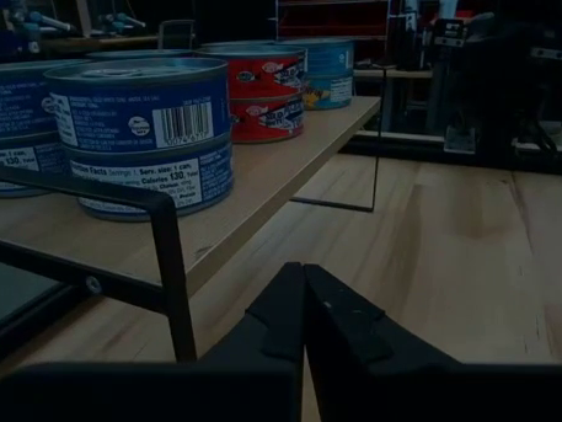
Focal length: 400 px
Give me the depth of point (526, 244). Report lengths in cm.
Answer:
44.1
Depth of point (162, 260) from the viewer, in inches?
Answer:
5.0
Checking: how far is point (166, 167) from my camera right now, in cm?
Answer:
17.4
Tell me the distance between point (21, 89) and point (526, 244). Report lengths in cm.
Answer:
47.9
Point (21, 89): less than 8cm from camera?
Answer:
No
